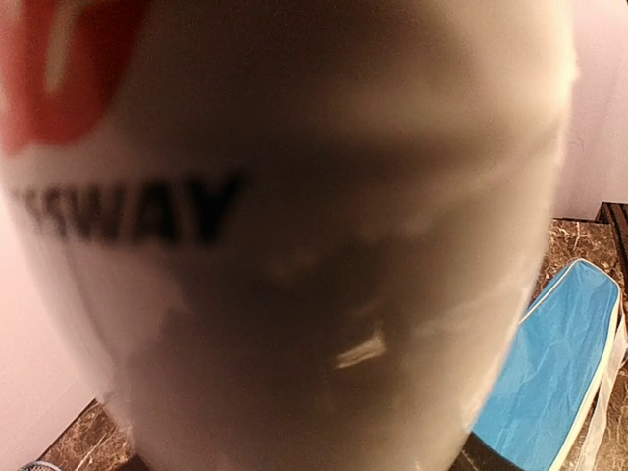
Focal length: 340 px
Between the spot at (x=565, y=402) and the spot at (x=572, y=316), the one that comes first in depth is the spot at (x=565, y=402).
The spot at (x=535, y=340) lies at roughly 30 centimeters from the camera.
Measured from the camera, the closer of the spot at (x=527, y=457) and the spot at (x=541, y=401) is the spot at (x=527, y=457).
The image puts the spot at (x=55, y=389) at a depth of 41 centimeters.
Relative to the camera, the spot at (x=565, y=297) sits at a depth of 32 centimeters.
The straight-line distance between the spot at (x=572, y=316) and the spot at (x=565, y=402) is 11 centimeters.
